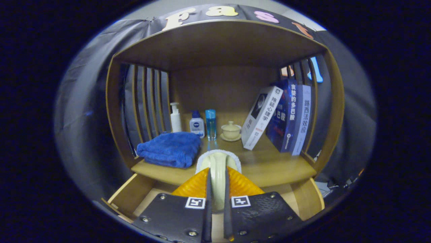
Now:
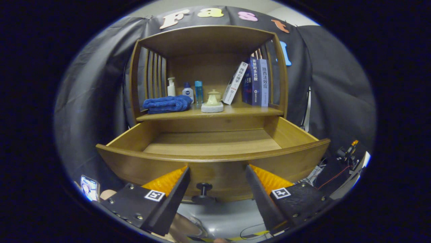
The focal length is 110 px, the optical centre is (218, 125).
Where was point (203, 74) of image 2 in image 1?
[217, 96]
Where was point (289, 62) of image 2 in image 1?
[320, 79]
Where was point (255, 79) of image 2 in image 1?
[291, 117]
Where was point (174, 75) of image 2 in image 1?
[180, 95]
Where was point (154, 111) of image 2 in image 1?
[151, 162]
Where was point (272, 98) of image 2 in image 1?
[308, 145]
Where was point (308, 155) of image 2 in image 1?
out of view
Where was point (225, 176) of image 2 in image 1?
out of view
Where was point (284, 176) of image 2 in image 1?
out of view
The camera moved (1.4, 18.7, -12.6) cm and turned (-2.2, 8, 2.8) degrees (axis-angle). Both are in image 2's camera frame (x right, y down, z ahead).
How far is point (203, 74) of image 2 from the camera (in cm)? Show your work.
Same point in image 1: (217, 96)
Lens distortion: too large to triangulate
Estimated depth ≈ 59.1 cm
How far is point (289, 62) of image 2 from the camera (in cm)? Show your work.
Same point in image 1: (320, 79)
Lens distortion: too large to triangulate
Estimated depth ≈ 61.0 cm
